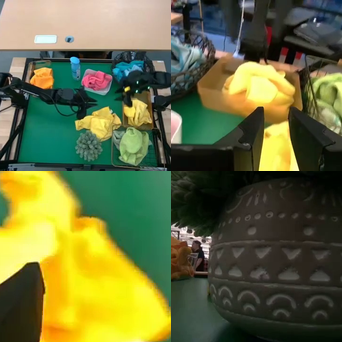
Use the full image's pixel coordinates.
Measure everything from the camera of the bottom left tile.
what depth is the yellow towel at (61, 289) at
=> 326 mm
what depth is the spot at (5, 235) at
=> 353 mm
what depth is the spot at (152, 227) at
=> 357 mm
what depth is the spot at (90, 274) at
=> 336 mm
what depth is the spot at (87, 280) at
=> 334 mm
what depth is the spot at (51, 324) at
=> 318 mm
